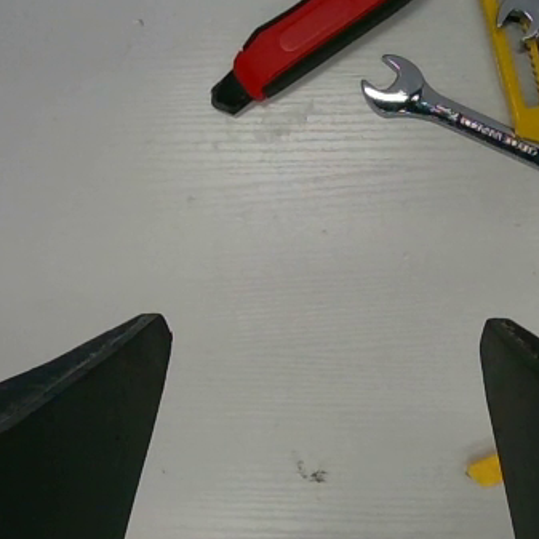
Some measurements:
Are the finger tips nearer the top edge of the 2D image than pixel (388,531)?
Yes.
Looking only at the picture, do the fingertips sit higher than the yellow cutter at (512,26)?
No.
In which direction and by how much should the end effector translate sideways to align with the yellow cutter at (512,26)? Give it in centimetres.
Something like 9.2 cm right.
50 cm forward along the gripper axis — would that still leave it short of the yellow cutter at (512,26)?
no
